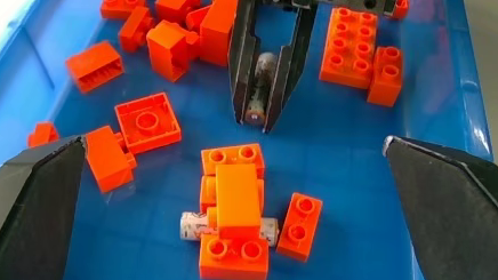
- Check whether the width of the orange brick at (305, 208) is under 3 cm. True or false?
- true
